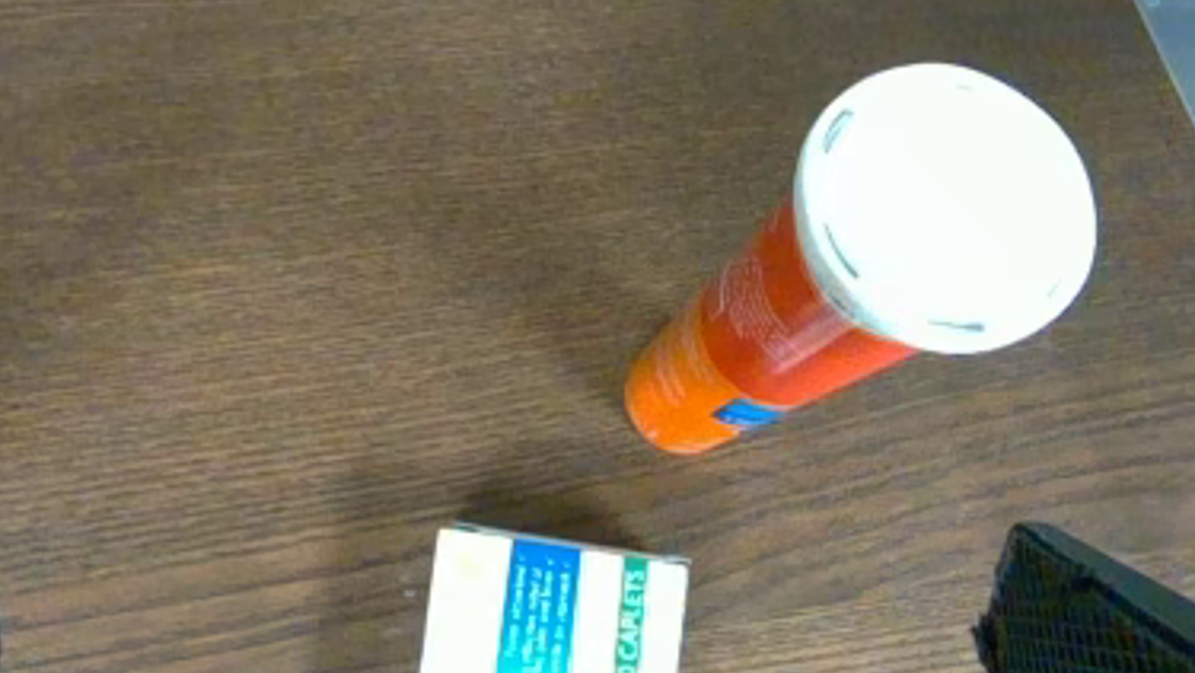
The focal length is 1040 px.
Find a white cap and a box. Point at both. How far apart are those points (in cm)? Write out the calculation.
White cap: pixel (948, 221), depth ≈ 11.6 cm
Box: pixel (549, 661), depth ≈ 19.9 cm
Gap in the image plane ≈ 9.4 cm
Depth gap = 19.9 - 11.6 = 8.3 cm
Total distance = √(gap in the image plane² + depth gap²) = √(9.4² + 8.3²) = 12.5 cm
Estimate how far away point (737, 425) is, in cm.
19.3
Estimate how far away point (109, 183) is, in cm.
25.6
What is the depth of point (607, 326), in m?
0.25
